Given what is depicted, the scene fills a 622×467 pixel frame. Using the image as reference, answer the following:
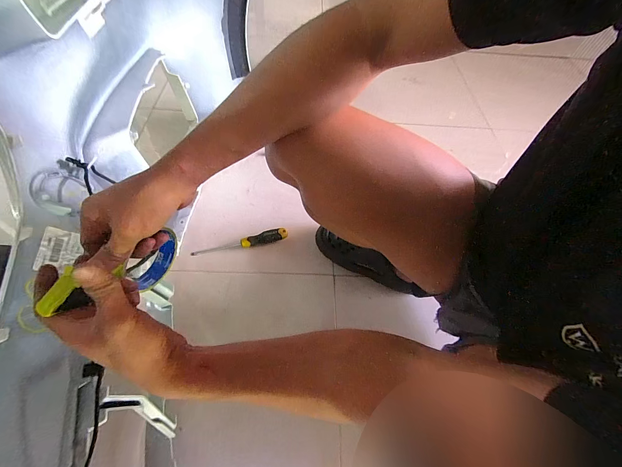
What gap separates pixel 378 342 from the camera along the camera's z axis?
0.303 meters

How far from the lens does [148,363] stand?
0.250m

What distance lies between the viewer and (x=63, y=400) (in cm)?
33.6

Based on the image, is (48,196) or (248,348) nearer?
(248,348)

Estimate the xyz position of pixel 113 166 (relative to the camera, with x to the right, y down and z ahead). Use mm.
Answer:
(-393, -133, 564)

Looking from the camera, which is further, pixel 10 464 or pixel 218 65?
pixel 218 65

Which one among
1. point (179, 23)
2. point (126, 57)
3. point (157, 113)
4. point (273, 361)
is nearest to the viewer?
point (273, 361)

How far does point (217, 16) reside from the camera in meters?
0.744

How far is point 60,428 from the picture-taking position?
321 millimetres

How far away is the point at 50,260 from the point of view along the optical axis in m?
0.387

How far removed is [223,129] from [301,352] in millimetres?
238

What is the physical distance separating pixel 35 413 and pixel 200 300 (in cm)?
31.4

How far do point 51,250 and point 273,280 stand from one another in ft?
1.286

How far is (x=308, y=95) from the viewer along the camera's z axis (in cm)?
28.0

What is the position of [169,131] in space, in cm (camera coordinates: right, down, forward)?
(-50.1, -36.2, 100.4)

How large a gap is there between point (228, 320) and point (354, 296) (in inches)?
11.21

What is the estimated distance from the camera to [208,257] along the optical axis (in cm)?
68.1

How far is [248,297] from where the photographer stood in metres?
0.637

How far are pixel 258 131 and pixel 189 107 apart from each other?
0.696 meters

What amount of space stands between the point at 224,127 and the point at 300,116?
0.077m

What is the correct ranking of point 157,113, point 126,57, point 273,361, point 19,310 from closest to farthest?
point 273,361 < point 19,310 < point 126,57 < point 157,113

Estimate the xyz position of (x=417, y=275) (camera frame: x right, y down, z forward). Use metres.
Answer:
(0.172, 0.067, 0.459)

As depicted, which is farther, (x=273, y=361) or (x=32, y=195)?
(x=32, y=195)
